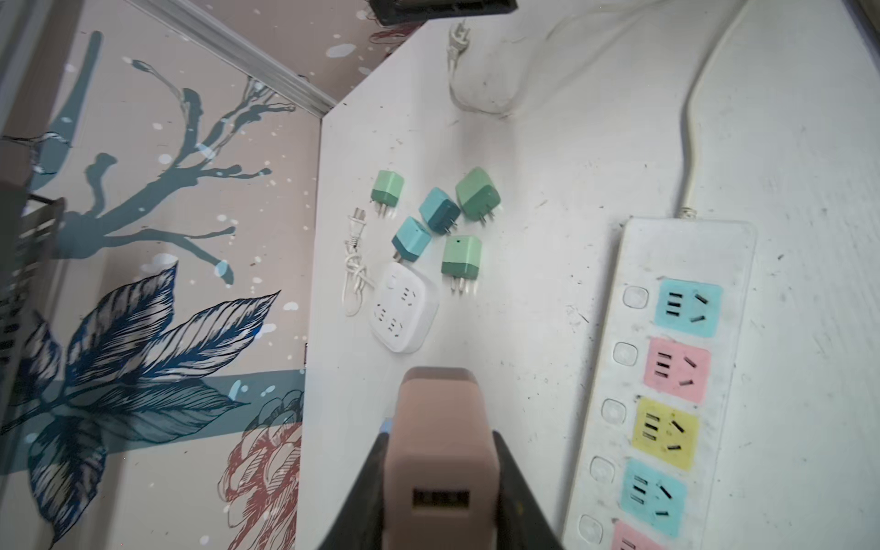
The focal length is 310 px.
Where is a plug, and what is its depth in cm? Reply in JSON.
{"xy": [438, 209], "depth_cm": 39.7}
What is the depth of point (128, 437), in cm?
41.6
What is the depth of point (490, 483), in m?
0.066
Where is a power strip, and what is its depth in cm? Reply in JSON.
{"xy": [676, 302], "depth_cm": 22.4}
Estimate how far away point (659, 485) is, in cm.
21.2
